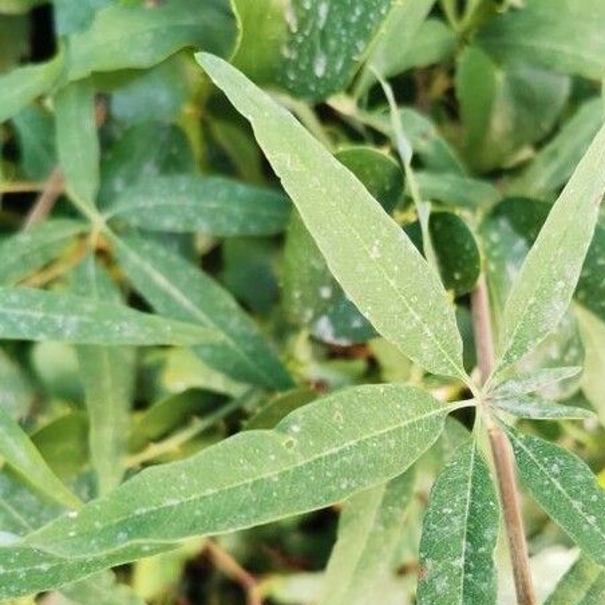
Operator: Which has the lower depth value, point column 63, row 449 or the green leaflet at column 258, row 474?
Robot: The green leaflet at column 258, row 474.
Operator: Say the depth of the brown twig at column 503, row 497. Report lengths in metres.
Robot: 0.301 meters.
Operator: distance from camera to point column 447, row 181, in metres?
Robot: 0.347 meters.
Operator: Which is farther from the spot the photo was taken from, the leaf blade at column 341, row 225 or point column 161, row 287?
Robot: Point column 161, row 287.
